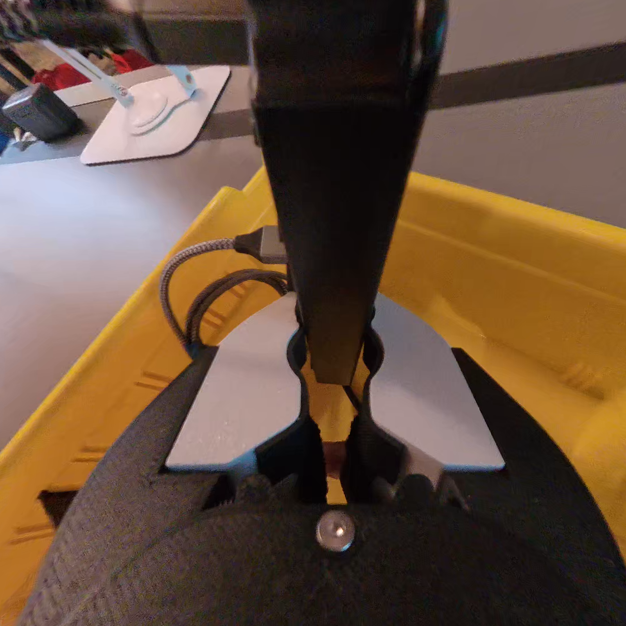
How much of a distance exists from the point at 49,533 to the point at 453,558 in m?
0.215

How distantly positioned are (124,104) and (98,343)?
492mm

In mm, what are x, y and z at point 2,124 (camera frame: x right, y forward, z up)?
(-561, 620, 343)

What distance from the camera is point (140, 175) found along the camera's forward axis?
42.0cm

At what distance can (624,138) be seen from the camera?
0.648ft

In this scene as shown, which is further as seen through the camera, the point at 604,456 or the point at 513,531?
the point at 604,456

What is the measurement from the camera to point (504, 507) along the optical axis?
54mm

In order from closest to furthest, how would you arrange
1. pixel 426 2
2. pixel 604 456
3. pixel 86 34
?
1. pixel 426 2
2. pixel 86 34
3. pixel 604 456

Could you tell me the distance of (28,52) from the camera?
2.937 metres

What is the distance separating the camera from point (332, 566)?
0.046 metres

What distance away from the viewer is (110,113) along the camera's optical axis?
522 millimetres

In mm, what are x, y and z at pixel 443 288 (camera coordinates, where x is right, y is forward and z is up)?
(74, 171, 14)

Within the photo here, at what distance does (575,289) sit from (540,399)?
0.069 meters

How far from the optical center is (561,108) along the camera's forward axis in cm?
22.5

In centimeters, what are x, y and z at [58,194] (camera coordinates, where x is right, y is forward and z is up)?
(-36.2, 48.3, 17.1)

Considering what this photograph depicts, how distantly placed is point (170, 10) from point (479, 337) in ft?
0.616

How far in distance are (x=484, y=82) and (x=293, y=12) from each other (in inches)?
12.75

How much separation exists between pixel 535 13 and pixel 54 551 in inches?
17.80

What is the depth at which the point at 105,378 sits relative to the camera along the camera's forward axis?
0.177m

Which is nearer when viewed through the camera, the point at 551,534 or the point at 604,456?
the point at 551,534

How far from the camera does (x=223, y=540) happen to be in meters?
0.050

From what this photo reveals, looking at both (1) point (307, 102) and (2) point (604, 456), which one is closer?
(1) point (307, 102)

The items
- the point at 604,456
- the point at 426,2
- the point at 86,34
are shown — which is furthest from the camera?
the point at 604,456
